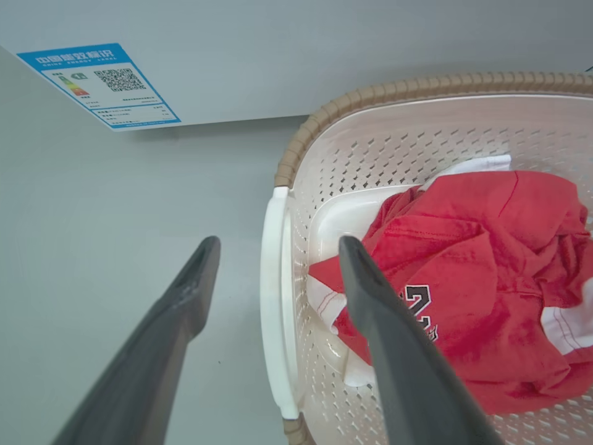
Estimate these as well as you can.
Say the depth of pixel (279,18). Reply in plain English.
Answer:
About 0.156 m from the camera.
camera distance: pixel (340,51) less than pixel (130,98)? Answer yes or no.
Answer:
Yes
Where along the depth axis is pixel (307,290), counting from the camera? Reply in plain English.
Answer:
The camera is 0.222 m from pixel (307,290).
does pixel (48,41) sit closer to the lens than pixel (480,196) does
Answer yes or no.
Answer:
Yes
What distance is pixel (48,138) from the camera at? Reply in plain English.
Answer:
Pixel (48,138) sits about 0.295 m away.
